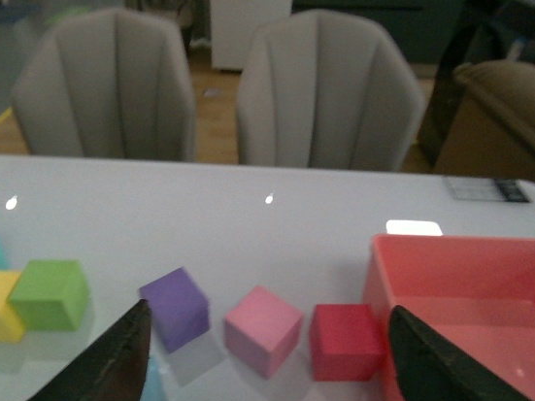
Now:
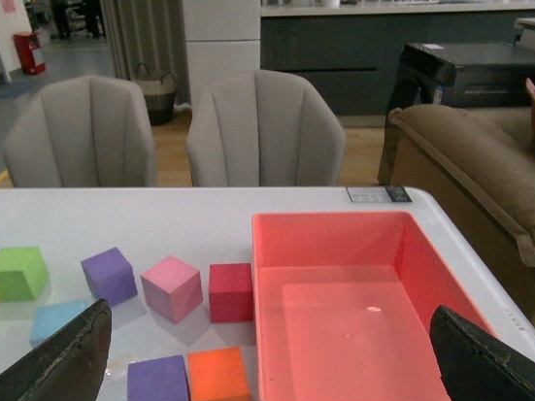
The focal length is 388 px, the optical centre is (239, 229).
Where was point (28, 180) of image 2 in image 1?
[43, 138]
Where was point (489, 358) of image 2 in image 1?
on the gripper
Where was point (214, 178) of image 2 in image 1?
[264, 148]
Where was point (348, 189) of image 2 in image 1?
[445, 180]
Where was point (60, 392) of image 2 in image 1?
on the gripper
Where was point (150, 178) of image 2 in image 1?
[189, 144]
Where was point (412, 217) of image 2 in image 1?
out of view
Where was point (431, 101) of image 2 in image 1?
[505, 55]
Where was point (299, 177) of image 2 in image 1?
[362, 148]
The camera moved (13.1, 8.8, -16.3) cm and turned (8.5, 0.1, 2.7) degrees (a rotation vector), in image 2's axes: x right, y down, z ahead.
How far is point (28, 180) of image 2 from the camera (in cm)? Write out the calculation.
In image 1: (43, 138)
Lens distortion: small
With the camera's turn undone = (43, 138) rotated by (-8.5, -0.1, -2.7) degrees = (44, 206)
Disparity in y = 206 - 180 = 26 px
Pixels from centre = 206 - 229 = -23 px
Depth = (focal length × move down - pixels from centre × move ahead) / disparity = (388 × 8.8 - (-23) × (-16.3)) / 26 = (3414.4 - 374.9) / 26 = 3039.5 / 26 = 116.9 cm
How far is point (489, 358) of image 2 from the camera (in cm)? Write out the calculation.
In image 1: it moves with the camera, so can't triangulate
Depth by eye ≈ 7.8 cm
